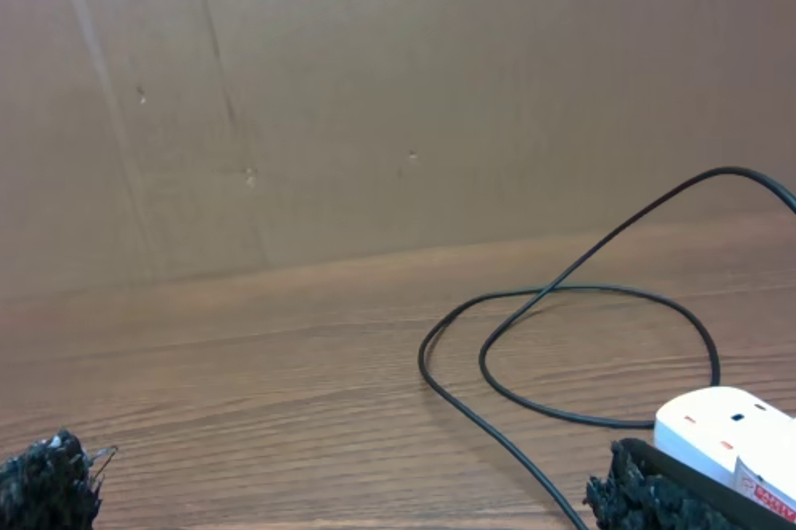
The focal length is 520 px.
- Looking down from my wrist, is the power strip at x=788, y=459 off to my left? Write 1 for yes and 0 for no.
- 0
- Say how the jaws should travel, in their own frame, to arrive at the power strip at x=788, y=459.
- right 191 mm, down 100 mm and forward 104 mm
